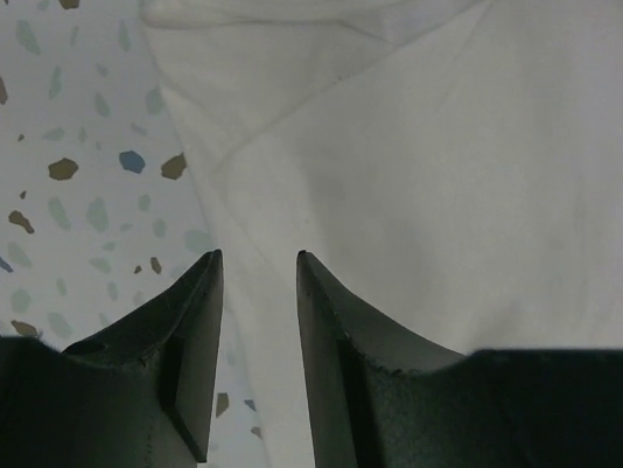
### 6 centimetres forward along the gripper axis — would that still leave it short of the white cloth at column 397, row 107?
yes

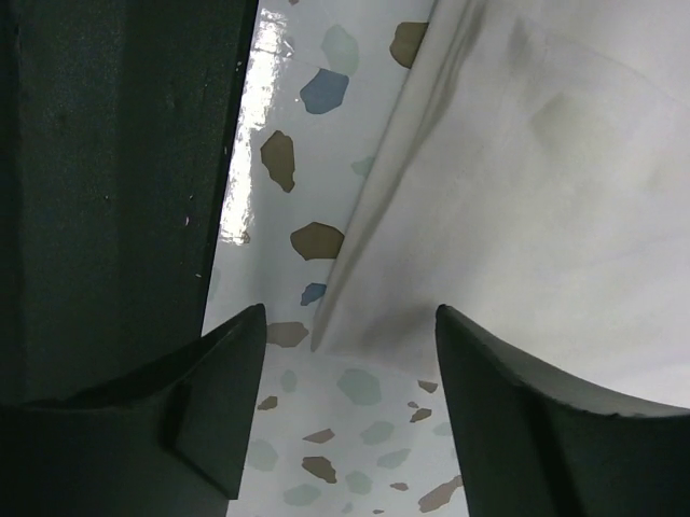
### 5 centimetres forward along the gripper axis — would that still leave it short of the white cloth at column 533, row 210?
no

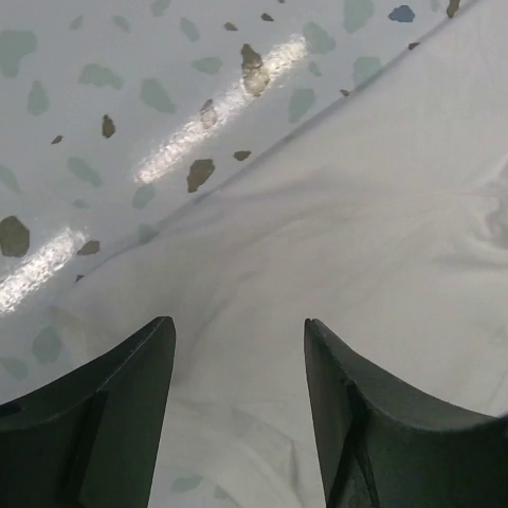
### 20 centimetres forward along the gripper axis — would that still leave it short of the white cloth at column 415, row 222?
no

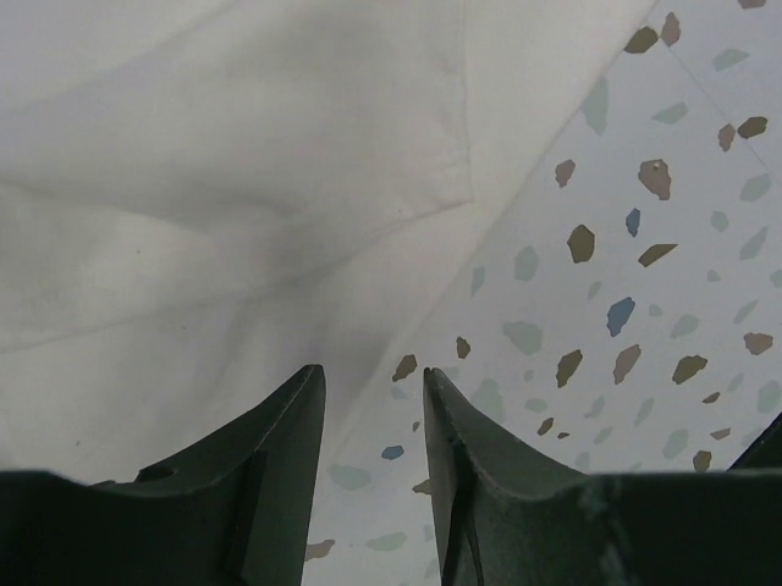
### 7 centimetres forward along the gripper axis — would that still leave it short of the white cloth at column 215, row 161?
no

